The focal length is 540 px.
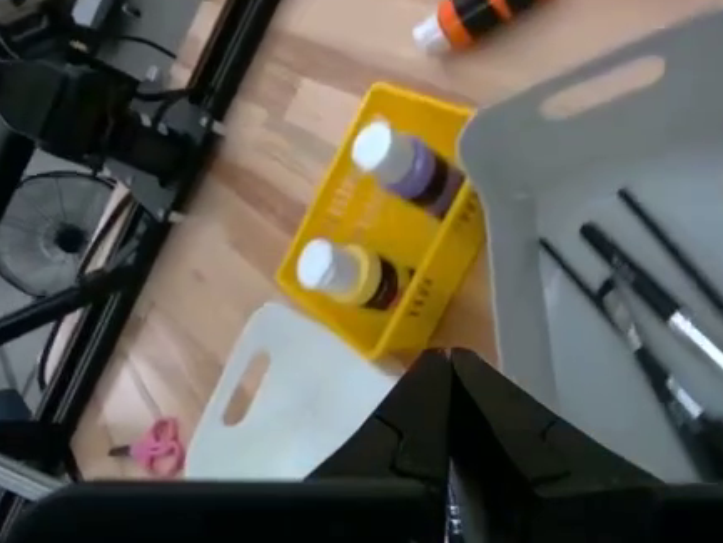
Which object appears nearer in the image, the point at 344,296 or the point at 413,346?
the point at 344,296

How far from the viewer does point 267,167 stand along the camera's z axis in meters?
0.527

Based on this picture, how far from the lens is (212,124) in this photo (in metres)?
0.585

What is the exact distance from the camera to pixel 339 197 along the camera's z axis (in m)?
0.385

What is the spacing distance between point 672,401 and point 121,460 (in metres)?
0.530

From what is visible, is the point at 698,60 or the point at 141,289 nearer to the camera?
the point at 698,60

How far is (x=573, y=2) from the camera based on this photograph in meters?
0.344

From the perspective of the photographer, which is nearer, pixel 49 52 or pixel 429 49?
pixel 49 52

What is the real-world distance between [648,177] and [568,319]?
0.288ft

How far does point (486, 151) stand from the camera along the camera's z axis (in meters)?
0.282

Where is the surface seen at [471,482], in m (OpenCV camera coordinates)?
(0.017, 0.032, 0.081)

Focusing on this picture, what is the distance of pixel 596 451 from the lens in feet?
0.206

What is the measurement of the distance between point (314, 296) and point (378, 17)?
262mm

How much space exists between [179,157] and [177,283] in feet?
0.438

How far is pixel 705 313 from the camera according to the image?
0.815 ft

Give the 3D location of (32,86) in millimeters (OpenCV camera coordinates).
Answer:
(-287, -162, 495)

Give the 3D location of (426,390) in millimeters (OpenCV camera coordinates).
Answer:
(10, 18, 83)

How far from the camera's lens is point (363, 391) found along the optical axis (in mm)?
378

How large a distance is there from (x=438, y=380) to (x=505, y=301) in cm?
19.6

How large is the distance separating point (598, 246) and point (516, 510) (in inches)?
10.02

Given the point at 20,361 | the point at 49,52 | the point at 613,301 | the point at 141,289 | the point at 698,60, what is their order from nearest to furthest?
the point at 698,60 < the point at 613,301 < the point at 49,52 < the point at 141,289 < the point at 20,361

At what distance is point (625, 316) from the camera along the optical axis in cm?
27.1

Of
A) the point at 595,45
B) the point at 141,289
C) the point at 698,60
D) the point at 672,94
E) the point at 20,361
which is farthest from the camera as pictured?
the point at 20,361
